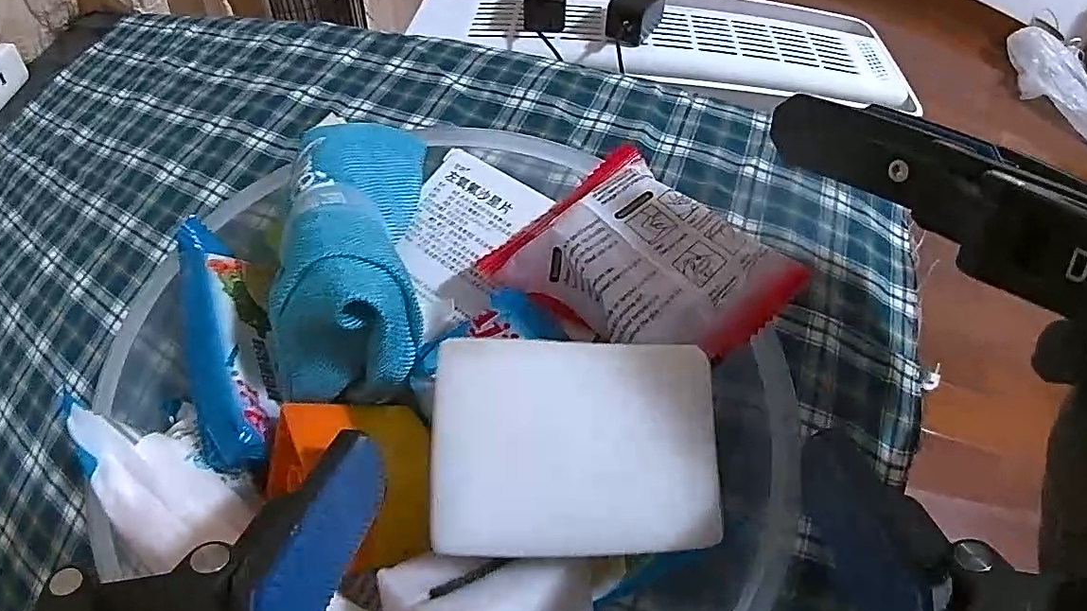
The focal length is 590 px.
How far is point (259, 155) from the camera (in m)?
0.252
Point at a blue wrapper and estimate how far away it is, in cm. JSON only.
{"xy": [215, 349], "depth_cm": 14.3}
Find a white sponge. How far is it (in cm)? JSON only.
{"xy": [572, 449], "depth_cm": 11.2}
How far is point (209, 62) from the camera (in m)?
0.300
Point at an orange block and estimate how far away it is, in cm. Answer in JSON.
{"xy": [402, 474], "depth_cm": 12.6}
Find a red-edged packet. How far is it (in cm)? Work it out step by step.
Position in the image: (648, 260)
Edge pixels: (550, 209), (744, 341)
Size in the image = √((744 − 550)² + (341 − 209)²) = 235 px
Real size ≈ 6.7 cm
Distance = focal length × real size / size in the image = 590 × 6.7 / 235 = 16.8 cm
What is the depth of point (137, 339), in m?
0.157
